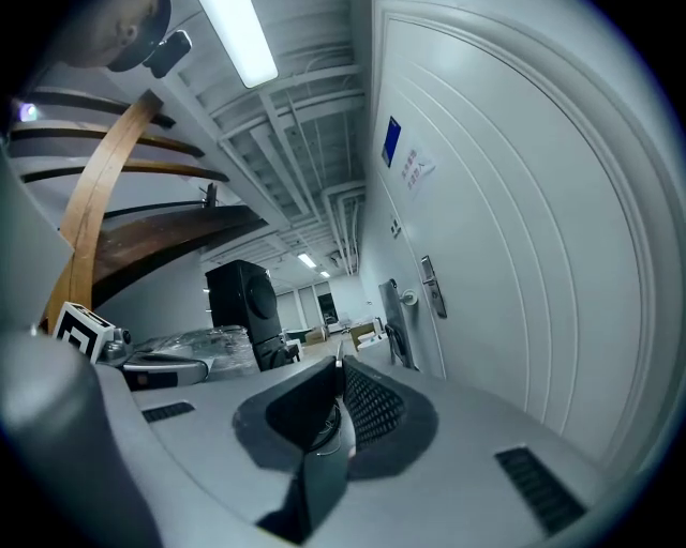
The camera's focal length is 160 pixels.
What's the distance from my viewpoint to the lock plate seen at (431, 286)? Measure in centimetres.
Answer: ~81.5 cm
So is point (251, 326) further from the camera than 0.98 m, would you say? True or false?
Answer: True
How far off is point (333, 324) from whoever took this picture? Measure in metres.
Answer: ~4.981 m
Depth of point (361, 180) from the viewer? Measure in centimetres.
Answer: ~163.9 cm
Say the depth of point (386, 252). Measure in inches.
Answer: ~67.1 in
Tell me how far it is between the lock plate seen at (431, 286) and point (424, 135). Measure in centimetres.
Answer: ~71.2 cm
